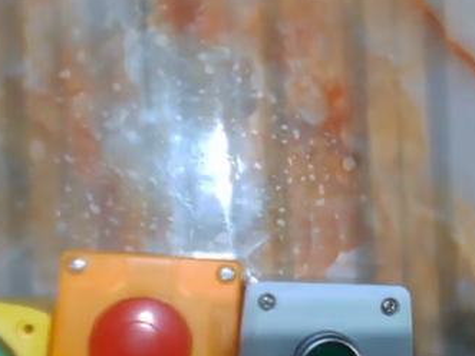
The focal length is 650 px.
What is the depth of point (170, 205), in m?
0.347
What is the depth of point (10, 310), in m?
0.275
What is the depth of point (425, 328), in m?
0.353
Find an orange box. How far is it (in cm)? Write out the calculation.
Location: (145, 326)
Edge pixels: (52, 333), (236, 345)
Span in the image = √((236 - 52)² + (345 - 333)²) = 184 px
True span ≈ 7.9 cm
Depth = focal length · true span / span in the image = 650 · 7.9 / 184 = 27.9 cm
